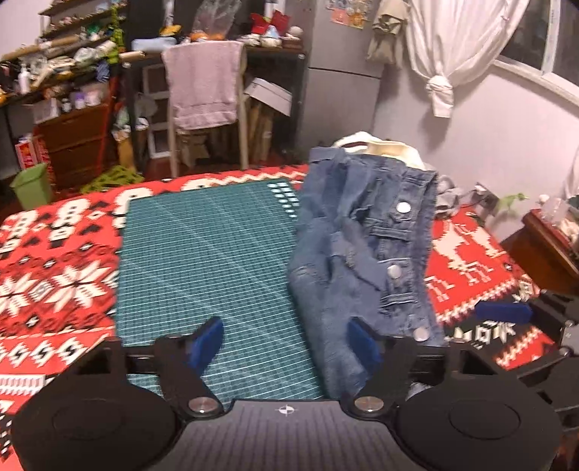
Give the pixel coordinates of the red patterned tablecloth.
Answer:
[45,272]

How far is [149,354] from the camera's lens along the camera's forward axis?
81mm

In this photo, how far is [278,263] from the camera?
35.9 centimetres

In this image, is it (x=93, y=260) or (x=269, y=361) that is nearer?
(x=269, y=361)

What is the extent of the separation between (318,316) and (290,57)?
5.022 feet

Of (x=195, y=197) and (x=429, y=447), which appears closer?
(x=429, y=447)

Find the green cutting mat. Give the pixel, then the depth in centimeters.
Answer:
(208, 257), 35.5 centimeters

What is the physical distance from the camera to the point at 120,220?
1.319 feet

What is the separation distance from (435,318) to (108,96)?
5.624 feet

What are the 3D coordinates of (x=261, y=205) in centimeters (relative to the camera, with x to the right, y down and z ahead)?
(-4.5, -4.9, 45.8)

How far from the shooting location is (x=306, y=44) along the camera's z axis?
4.288ft

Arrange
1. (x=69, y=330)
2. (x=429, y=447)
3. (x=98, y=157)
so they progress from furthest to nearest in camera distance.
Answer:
1. (x=98, y=157)
2. (x=69, y=330)
3. (x=429, y=447)

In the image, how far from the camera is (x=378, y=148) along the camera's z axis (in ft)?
1.476

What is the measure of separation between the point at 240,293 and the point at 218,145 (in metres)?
1.477

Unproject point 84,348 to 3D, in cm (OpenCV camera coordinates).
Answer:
(-22.2, 11.7, 22.6)

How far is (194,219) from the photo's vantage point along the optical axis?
415 millimetres

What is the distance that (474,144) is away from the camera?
1122mm

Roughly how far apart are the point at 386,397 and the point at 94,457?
0.070m

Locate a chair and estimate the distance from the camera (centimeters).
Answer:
(243, 131), 118.8 centimeters

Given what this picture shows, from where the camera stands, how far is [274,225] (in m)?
0.421
